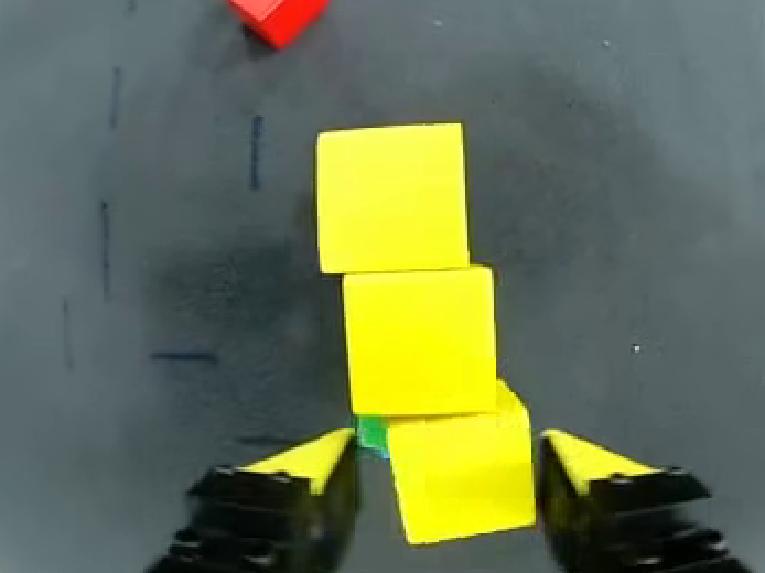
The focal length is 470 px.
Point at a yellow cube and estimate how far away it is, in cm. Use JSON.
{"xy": [389, 179], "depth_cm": 9.3}
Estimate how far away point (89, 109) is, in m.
0.178
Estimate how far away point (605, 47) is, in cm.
18.5
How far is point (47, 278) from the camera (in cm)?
17.6
